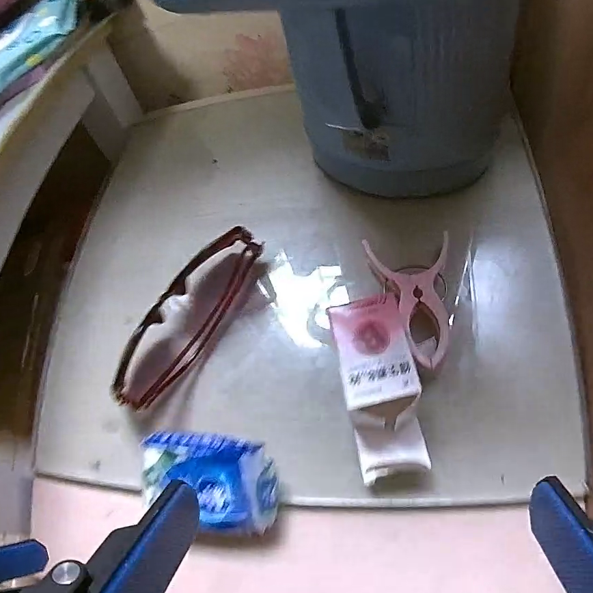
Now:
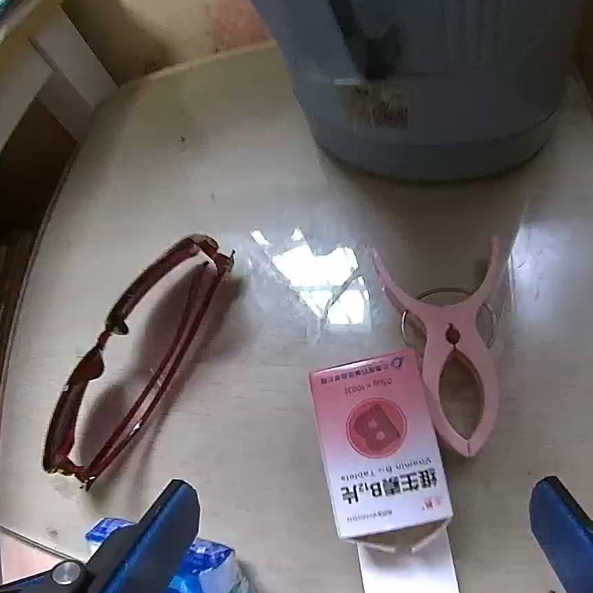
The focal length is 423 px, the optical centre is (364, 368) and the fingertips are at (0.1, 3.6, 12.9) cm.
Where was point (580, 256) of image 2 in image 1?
[511, 247]
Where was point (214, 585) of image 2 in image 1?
[249, 467]
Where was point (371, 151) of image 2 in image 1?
[362, 175]
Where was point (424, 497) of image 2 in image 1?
[403, 379]
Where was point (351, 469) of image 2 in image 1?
[355, 363]
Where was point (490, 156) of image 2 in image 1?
[445, 178]
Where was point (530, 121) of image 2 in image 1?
[476, 152]
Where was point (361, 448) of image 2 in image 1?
[362, 349]
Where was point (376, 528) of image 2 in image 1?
[371, 401]
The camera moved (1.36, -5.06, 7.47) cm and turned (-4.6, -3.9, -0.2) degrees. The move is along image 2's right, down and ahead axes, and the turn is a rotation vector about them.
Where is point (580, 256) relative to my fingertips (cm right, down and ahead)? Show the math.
Match in image 1: (511, 247)
Lens distortion: large, but it has little effect on this depth
Without the rotation = (511, 247) rotated by (4.6, 3.9, 0.2) degrees = (549, 206)
Shift in y = 206 - 256 = -50 px
Pixels from centre = 206 - 368 = -162 px
Depth = (focal length * move down - pixels from centre * move ahead) / shift = (423 * (-5.06) - (-162) * 7.47) / (-50) = (-2140.38 - (-1210.14)) / (-50) = -930.24 / (-50) = 18.6 cm
Right of the camera: about 10.8 cm
Down from the camera: about -5.6 cm
Offset = (right, down, depth) - fingertips = (10.8, -5.6, 18.6) - (0.1, 3.6, 12.9) = (10.7, -9.2, 5.7) cm
Between the fingers? no
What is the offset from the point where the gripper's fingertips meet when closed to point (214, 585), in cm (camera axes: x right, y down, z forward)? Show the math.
Match in image 1: (249, 467)
Lens distortion: too large to triangulate
Estimated depth: about 14.3 cm
Right of the camera: about -5.9 cm
Down from the camera: about 8.5 cm
Offset = (right, down, depth) - fingertips = (-5.9, 8.5, 14.3) - (0.1, 3.6, 12.9) = (-6.0, 4.9, 1.4) cm
Between the fingers? no
